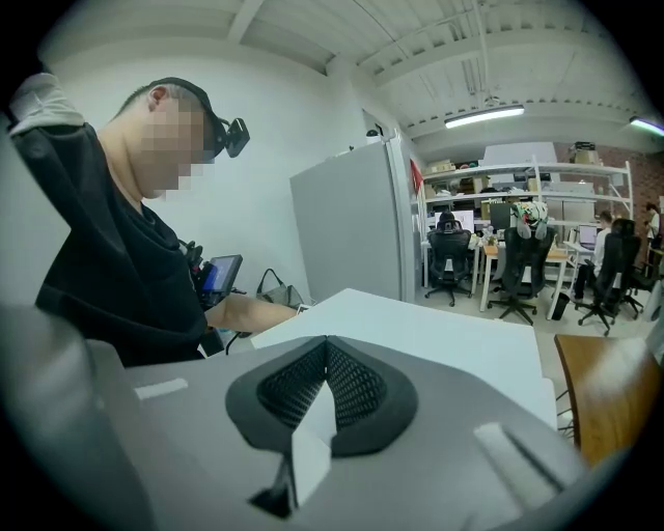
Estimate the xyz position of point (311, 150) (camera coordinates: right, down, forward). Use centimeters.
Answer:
(-12.1, -75.0, 93.3)

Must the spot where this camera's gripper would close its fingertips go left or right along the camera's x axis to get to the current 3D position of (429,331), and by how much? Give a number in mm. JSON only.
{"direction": "right", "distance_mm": 171}

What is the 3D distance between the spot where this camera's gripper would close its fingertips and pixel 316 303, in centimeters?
75.6

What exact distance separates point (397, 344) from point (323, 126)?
54.66 inches

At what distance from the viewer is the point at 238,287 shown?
0.706 meters

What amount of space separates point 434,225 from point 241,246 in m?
2.625

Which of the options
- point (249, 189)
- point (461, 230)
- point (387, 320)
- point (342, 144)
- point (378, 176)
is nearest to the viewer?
point (387, 320)

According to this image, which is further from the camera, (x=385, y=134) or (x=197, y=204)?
(x=385, y=134)

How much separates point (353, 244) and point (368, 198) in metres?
0.184

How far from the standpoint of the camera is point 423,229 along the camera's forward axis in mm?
2408

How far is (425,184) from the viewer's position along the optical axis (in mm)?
2338

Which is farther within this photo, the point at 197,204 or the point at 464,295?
the point at 464,295

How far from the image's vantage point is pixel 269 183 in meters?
0.773

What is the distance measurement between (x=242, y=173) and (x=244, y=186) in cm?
6.8

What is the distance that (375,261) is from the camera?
587 mm

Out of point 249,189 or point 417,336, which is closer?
point 417,336

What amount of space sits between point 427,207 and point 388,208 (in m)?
2.632

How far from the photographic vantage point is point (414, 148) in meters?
2.414

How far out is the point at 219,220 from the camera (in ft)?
2.065

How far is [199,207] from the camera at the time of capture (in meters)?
0.565

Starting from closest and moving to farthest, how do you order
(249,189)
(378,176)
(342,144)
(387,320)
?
1. (387,320)
2. (378,176)
3. (249,189)
4. (342,144)

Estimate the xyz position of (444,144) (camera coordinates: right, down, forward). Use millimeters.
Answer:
(2065, -2122, 2081)

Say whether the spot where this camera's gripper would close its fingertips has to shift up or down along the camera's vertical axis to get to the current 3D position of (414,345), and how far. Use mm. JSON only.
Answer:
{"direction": "down", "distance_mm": 73}

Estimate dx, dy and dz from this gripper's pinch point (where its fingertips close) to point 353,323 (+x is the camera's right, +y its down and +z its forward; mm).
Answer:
(52, 64, 186)

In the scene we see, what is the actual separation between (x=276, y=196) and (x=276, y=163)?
0.199 metres

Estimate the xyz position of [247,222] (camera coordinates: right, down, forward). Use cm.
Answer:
(-40.7, -19.7, 72.0)

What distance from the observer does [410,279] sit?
1.685 feet
